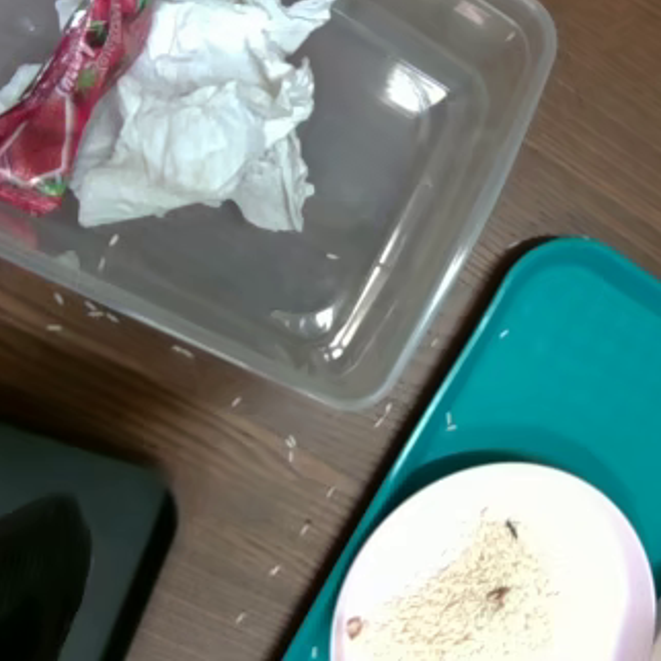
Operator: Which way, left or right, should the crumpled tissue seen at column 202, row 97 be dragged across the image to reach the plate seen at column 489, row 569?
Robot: right
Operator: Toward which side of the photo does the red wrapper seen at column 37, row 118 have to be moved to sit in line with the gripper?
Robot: right
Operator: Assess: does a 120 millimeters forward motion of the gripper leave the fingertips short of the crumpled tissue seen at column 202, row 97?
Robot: yes
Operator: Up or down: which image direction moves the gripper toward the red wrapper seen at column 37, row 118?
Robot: up
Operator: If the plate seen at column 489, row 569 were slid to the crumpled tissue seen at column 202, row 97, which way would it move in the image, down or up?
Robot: up
